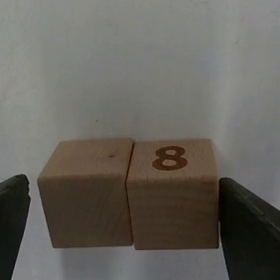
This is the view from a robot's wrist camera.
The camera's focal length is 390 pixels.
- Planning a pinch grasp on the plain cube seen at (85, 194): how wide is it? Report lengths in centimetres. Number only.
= 3.0
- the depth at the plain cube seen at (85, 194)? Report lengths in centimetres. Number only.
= 13.1
